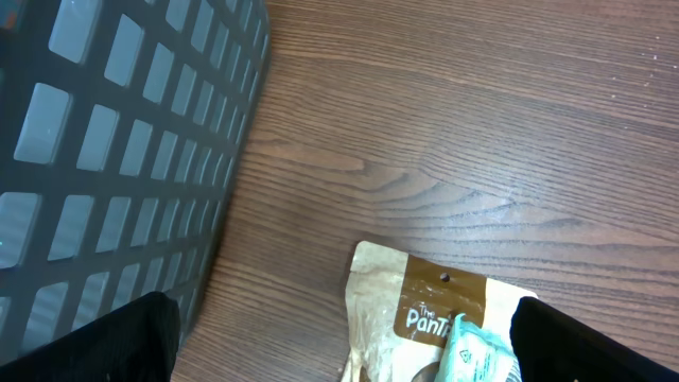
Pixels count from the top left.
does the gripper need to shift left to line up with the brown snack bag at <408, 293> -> no
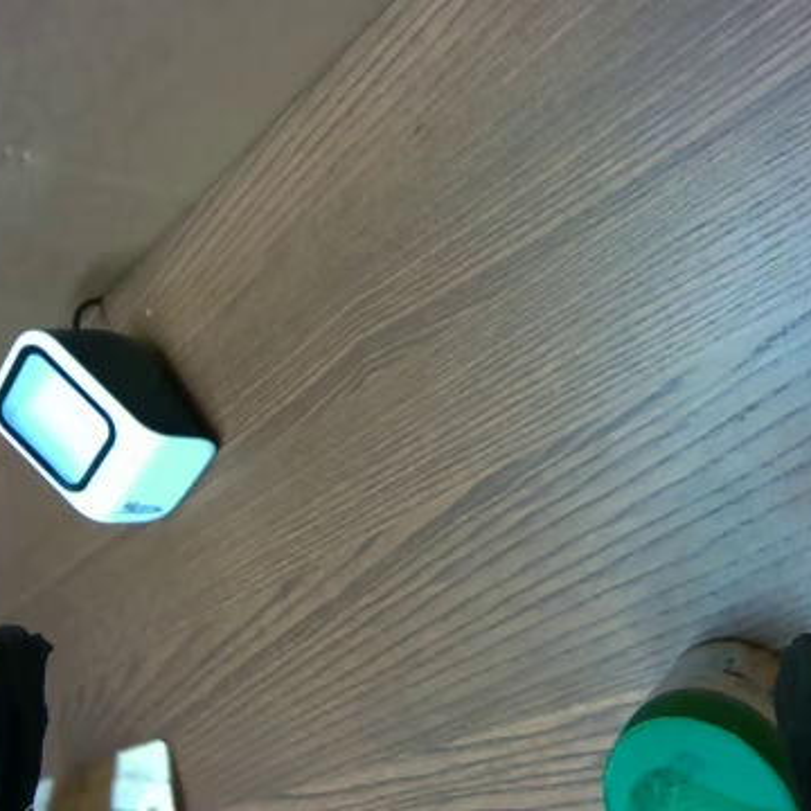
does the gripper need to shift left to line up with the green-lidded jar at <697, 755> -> no
